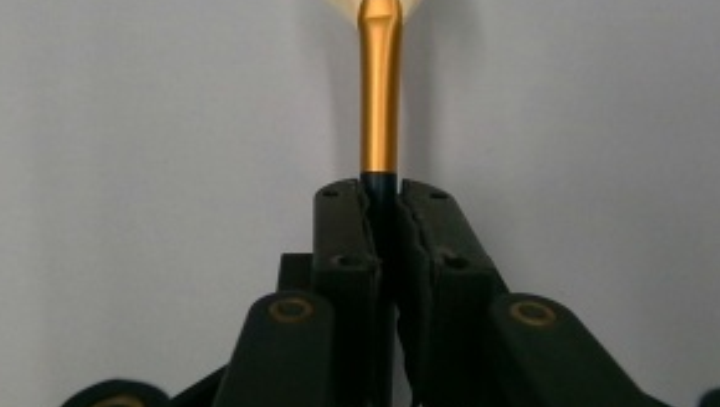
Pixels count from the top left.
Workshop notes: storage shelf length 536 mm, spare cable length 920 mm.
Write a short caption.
A black robotic gripper holds a brush with a shiny gold ferrule.

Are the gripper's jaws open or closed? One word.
Closed

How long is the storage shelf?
The storage shelf is 536 mm long.

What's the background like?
A plain grey surface

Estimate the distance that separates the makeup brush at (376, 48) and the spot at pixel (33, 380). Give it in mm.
The distance from the makeup brush at (376, 48) to the spot at pixel (33, 380) is 112 mm.

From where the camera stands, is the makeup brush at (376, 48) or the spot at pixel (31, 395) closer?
For the makeup brush at (376, 48) versus the spot at pixel (31, 395), closer to the camera is the makeup brush at (376, 48).

